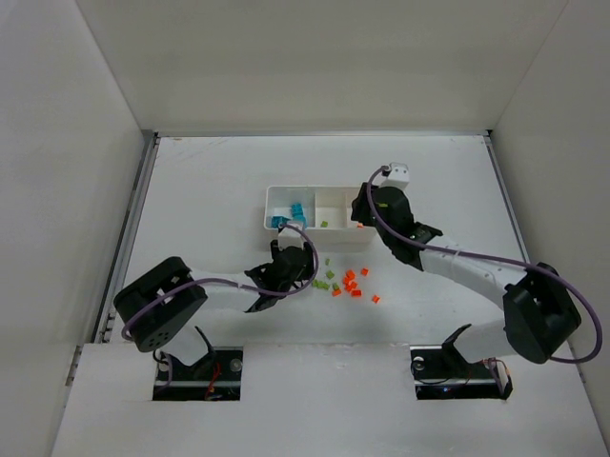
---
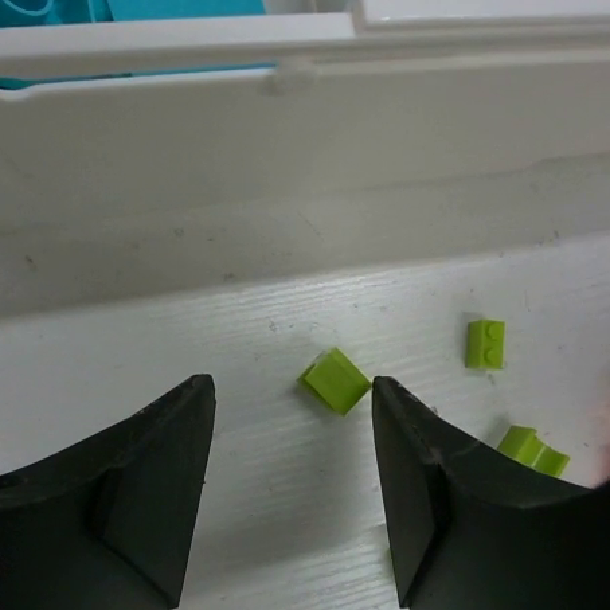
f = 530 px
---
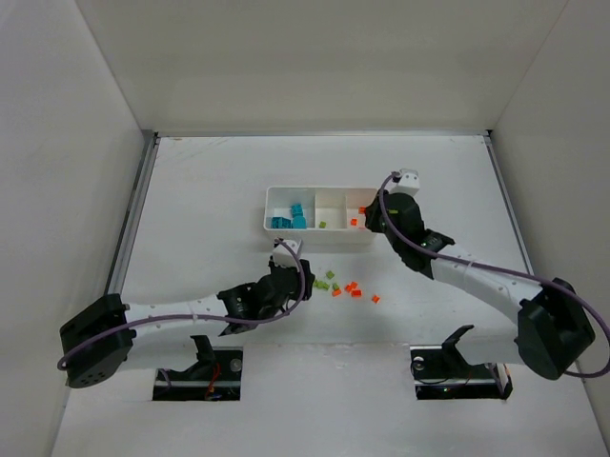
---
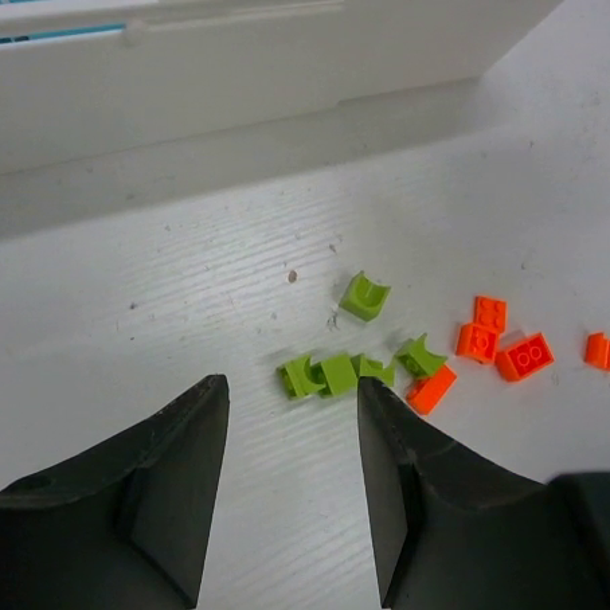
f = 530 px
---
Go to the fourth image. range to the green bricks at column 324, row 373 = 218mm
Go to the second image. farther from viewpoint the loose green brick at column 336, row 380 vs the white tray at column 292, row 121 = the loose green brick
